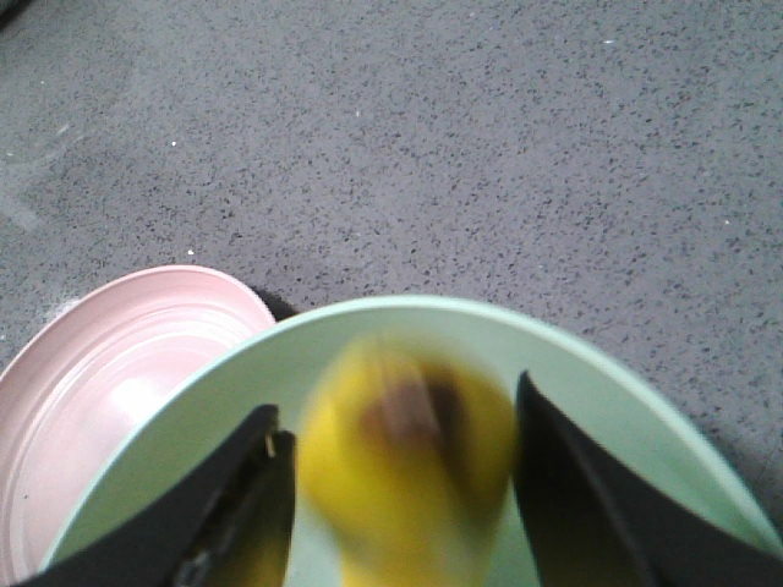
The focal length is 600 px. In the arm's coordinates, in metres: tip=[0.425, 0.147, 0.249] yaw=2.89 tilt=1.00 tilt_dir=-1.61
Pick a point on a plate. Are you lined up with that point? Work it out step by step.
Plate: pixel (107, 363)
Where the gripper would land, going straight down: (403, 444)
Gap right in the image: about -0.211 m
Gap up in the image: about 0.114 m
Image right, in the arm's axes = (cos(yaw), sin(yaw)) = (cos(2.89), sin(2.89)) = (-0.969, 0.249)
Image up, in the arm's axes = (-sin(yaw), cos(yaw)) = (-0.249, -0.969)
Move = gap right * image right + gap up * image up = -0.211 * (-0.969, 0.249) + 0.114 * (-0.249, -0.969) = (0.176, -0.163) m
Target = tip + move = (0.425, 0.147) + (0.176, -0.163) = (0.601, -0.016) m
Distance to move = sqrt(0.176^2 + (-0.163)^2) = 0.240 m
Lined up (within 0.02 m)? 0.240 >= 0.02, so no
